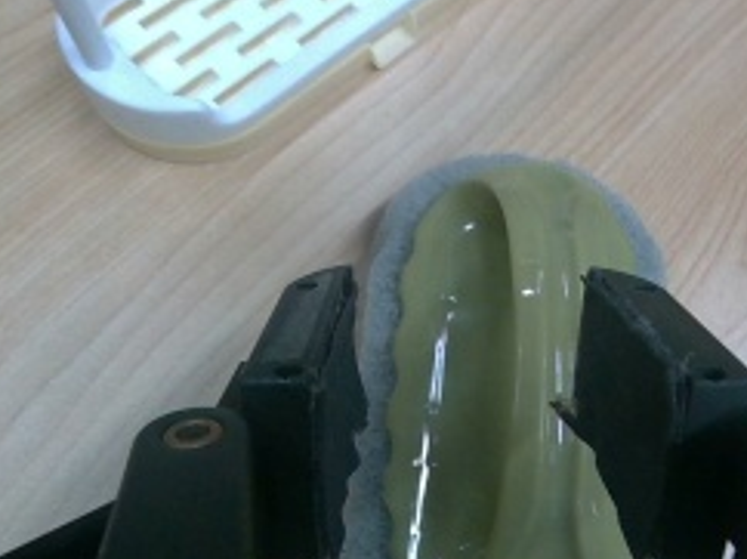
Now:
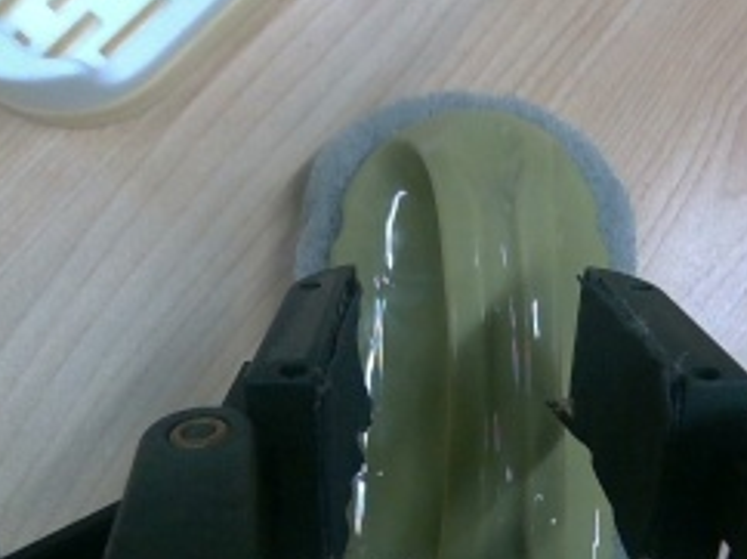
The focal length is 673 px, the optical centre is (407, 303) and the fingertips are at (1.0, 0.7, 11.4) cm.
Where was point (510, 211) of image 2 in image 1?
[566, 235]
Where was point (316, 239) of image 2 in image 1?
[388, 263]
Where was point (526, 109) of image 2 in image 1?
[574, 172]
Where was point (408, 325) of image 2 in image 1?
[471, 338]
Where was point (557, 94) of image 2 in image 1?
[597, 169]
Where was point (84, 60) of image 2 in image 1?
[205, 101]
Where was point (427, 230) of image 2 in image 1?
[493, 256]
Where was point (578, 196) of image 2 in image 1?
[621, 235]
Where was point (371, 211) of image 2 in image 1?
[441, 240]
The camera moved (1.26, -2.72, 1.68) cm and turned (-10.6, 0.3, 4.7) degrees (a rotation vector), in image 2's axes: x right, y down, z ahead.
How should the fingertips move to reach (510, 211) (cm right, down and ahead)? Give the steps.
Match in image 1: (566, 235)
Lens distortion: small
Without the rotation = (566, 235) rotated by (10.6, -0.3, -4.7) degrees = (557, 92)
Shift in y = 92 − 211 = -119 px
Pixels from centre = 92 − 303 = -211 px
Depth = (focal length × move down − pixels from centre × move ahead) ÷ shift = (673 × (-2.72) − (-211) × 1.68) ÷ (-119) = (-1830.56 − (-354.48)) ÷ (-119) = -1476.08 ÷ (-119) = 12.4 cm
Right of the camera = (x − centre x) × depth ÷ focal length = (510 − 407) × 12.4 ÷ 673 = 1.9 cm
Down from the camera = (y − centre y) × depth ÷ focal length = (211 − 303) × 12.4 ÷ 673 = -1.7 cm
Offset = (right, down, depth) − fingertips = (1.9, -1.7, 12.4) − (1.0, 0.7, 11.4) = (0.9, -2.4, 1.0) cm
If I closed now, would that point be between the fingertips? no
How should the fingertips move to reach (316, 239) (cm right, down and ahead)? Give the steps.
Match in image 1: (388, 263)
Lens distortion: small
Without the rotation = (388, 263) rotated by (10.6, -0.3, -4.7) degrees = (375, 137)
Shift in y = 137 − 239 = -102 px
Pixels from centre = 137 − 303 = -166 px
Depth = (focal length × move down − pixels from centre × move ahead) ÷ shift = (673 × (-2.72) − (-166) × 1.68) ÷ (-102) = (-1830.56 − (-278.88)) ÷ (-102) = -1551.68 ÷ (-102) = 15.2 cm
Right of the camera = (x − centre x) × depth ÷ focal length = (316 − 407) × 15.2 ÷ 673 = -2.1 cm
Down from the camera = (y − centre y) × depth ÷ focal length = (239 − 303) × 15.2 ÷ 673 = -1.4 cm
Offset = (right, down, depth) − fingertips = (-2.1, -1.4, 15.2) − (1.0, 0.7, 11.4) = (-3.1, -2.1, 3.8) cm
If I closed now, would that point be between the fingertips? no
